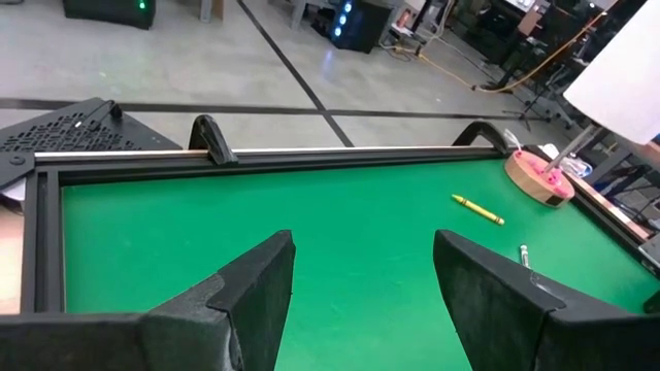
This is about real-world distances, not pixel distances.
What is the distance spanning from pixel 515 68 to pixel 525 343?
2944 millimetres

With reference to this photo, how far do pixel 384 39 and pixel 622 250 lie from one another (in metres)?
1.820

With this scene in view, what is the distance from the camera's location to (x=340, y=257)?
0.313 meters

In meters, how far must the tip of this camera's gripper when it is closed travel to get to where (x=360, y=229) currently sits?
0.242

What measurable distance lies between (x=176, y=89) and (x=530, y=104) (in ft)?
8.740

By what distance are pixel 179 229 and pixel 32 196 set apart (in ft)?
0.300

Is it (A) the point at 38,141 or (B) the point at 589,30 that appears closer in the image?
(A) the point at 38,141

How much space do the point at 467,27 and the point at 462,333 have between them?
10.554 feet

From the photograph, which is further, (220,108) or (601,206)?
(220,108)

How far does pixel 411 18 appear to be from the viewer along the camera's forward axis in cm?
210.8

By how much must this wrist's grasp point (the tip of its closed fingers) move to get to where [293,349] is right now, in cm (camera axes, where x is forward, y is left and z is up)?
(12.3, 3.8, -9.5)

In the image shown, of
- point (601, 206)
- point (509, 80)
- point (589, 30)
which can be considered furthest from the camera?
point (509, 80)

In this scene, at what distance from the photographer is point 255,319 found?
70mm

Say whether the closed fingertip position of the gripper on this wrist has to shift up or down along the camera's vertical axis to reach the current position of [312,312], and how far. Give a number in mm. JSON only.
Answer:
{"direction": "down", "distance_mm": 79}

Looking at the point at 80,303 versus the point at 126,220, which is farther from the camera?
the point at 126,220

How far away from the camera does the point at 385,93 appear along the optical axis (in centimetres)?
178.8

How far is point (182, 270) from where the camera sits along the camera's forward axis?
237 mm

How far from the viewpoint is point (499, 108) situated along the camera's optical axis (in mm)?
2498

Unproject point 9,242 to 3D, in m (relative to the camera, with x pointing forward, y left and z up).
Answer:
(0.199, 0.194, -0.033)

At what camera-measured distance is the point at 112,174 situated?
25.6 cm

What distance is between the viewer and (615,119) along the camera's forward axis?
1.558 feet

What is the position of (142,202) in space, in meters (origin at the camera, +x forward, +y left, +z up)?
(0.261, 0.149, -0.012)

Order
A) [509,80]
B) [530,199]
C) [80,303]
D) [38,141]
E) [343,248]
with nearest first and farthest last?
[80,303], [343,248], [38,141], [530,199], [509,80]

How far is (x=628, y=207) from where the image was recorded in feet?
6.641

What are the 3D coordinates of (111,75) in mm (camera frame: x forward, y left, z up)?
(1014, 678, 343)

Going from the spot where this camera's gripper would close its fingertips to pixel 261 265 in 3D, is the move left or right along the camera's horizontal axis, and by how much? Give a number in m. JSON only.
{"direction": "left", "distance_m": 0.027}

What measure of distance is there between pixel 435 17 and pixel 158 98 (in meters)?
1.966
